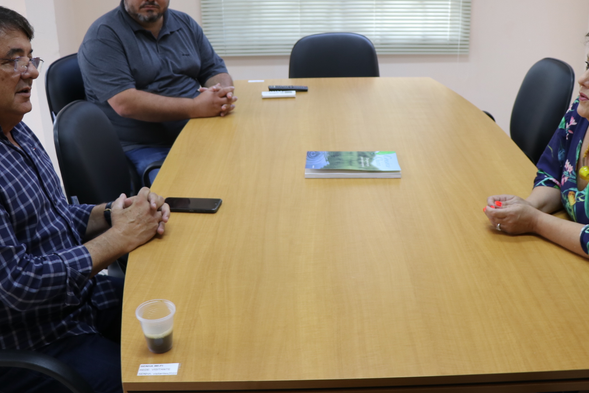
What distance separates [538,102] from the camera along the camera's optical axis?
2.62m

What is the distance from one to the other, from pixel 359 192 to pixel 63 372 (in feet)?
3.01

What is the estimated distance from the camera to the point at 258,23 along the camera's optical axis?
452 centimetres

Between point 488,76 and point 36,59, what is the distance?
12.2 ft

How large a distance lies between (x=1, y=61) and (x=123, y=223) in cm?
48

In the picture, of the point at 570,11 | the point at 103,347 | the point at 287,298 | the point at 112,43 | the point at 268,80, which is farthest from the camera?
the point at 570,11

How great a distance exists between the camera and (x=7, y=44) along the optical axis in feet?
4.95

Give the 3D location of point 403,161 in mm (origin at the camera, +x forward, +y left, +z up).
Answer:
(2075, -370, 119)

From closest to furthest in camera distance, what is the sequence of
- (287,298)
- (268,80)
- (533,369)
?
1. (533,369)
2. (287,298)
3. (268,80)

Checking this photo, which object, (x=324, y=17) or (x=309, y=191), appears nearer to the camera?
(x=309, y=191)

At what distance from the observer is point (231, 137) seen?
2.39 metres

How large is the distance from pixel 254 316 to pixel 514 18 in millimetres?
3984

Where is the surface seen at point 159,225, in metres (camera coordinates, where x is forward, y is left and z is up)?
(1.62, 0.35, -0.07)

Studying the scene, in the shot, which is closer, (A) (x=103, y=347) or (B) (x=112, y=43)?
(A) (x=103, y=347)

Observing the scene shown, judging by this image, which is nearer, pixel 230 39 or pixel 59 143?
pixel 59 143

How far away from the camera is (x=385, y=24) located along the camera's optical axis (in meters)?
4.53

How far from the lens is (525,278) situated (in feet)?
4.41

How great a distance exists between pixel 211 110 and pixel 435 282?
159 centimetres

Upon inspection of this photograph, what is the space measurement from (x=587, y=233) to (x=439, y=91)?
5.90 ft

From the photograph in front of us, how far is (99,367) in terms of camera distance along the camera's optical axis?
4.83 feet

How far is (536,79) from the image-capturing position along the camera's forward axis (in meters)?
2.68

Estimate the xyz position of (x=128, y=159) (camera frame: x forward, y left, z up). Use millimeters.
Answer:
(2879, 761, 173)

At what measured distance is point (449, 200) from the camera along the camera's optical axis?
175cm
